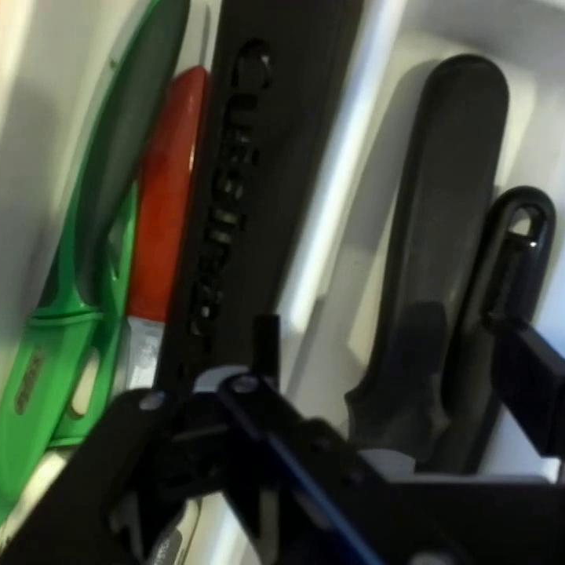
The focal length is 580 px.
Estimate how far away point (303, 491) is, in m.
0.086
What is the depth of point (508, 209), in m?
0.196
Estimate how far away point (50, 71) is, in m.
0.168
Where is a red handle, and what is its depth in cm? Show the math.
Pixel: (167, 197)
Opposite edges: (144, 317), (181, 74)
Size in pixels = sqrt((181 - 144)**2 + (317 - 74)**2) = 246 px
Real size ~ 8.3 cm
Distance from the camera = focal length * real size / size in pixels = 580 * 8.3 / 246 = 19.6 cm
